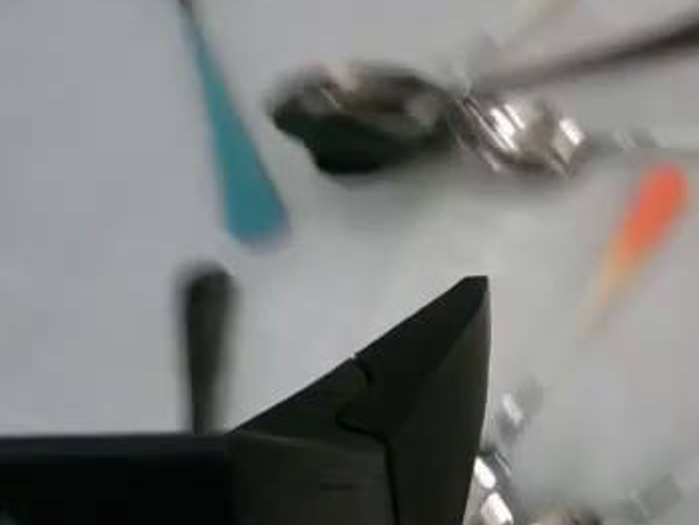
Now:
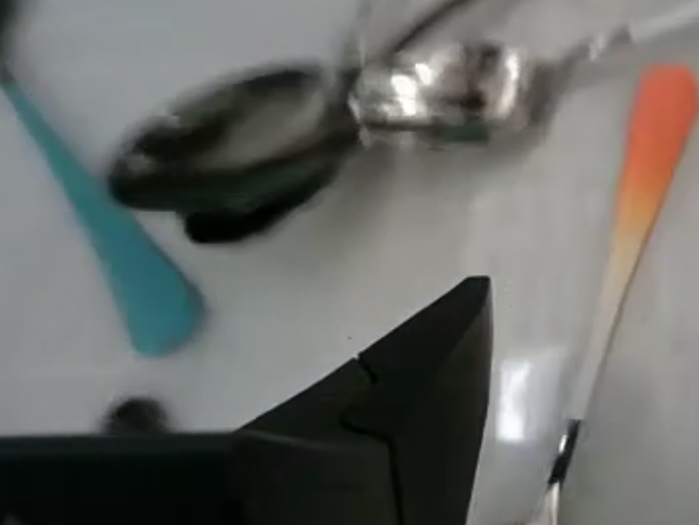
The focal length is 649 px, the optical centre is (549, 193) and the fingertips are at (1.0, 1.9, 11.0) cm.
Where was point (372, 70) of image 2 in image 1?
[474, 98]
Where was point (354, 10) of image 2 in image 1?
[463, 50]
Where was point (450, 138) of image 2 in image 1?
[511, 166]
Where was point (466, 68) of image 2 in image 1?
[532, 120]
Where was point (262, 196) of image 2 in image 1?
[363, 154]
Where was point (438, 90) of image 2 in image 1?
[515, 130]
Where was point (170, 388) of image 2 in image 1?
[248, 276]
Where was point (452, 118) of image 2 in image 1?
[519, 153]
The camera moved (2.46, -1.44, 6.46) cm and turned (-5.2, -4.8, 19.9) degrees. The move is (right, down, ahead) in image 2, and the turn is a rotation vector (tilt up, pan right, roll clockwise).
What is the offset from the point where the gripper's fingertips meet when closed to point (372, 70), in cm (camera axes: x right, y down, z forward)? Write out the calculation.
In image 1: (474, 98)
Lens distortion: small
With the camera's turn undone = (474, 98) rotated by (5.2, 4.8, -19.9) degrees = (489, 61)
Parallax in x = 489 - 372 = 117 px
Pixels from centre = 489 - 549 = -60 px
Depth = (focal length * move right - pixels from centre * move ahead) / parallax = (649 * 2.46 - (-60) * 6.46) / 117 = (1596.54 - (-387.6)) / 117 = 1984.14 / 117 = 17.0 cm
Right of the camera = (x - centre x) * depth / focal length = (372 - 549) * 17.0 / 649 = -4.6 cm
Down from the camera = (y - centre y) * depth / focal length = (70 - 193) * 17.0 / 649 = -3.2 cm
Offset = (right, down, depth) - fingertips = (-4.6, -3.2, 17.0) - (1.0, 1.9, 11.0) = (-5.6, -5.1, 6.0) cm
Would closing now pinch that exact spot? no
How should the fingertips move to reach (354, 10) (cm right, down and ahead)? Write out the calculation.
In image 1: (463, 50)
Lens distortion: small
With the camera's turn undone = (463, 50) rotated by (5.2, 4.8, -19.9) degrees = (461, 19)
Parallax in x = 461 - 354 = 107 px
Pixels from centre = 461 - 549 = -88 px
Depth = (focal length * move right - pixels from centre * move ahead) / parallax = (649 * 2.46 - (-88) * 6.46) / 107 = (1596.54 - (-568.48)) / 107 = 2165.02 / 107 = 20.2 cm
Right of the camera = (x - centre x) * depth / focal length = (354 - 549) * 20.2 / 649 = -6.1 cm
Down from the camera = (y - centre y) * depth / focal length = (10 - 193) * 20.2 / 649 = -5.7 cm
Offset = (right, down, depth) - fingertips = (-6.1, -5.7, 20.2) - (1.0, 1.9, 11.0) = (-7.1, -7.6, 9.2) cm
Would closing now pinch that exact spot? no
